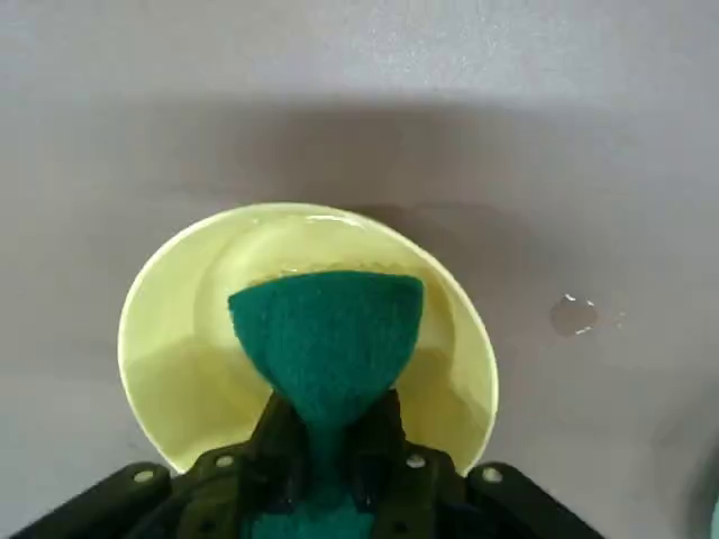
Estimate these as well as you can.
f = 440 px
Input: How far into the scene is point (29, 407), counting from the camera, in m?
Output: 0.210 m
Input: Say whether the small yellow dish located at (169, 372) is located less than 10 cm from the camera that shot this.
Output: No
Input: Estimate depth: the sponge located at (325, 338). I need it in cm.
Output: 12.9 cm
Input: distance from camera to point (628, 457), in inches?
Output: 7.2 in
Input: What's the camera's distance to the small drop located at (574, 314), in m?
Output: 0.164 m
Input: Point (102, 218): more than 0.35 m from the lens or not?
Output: No
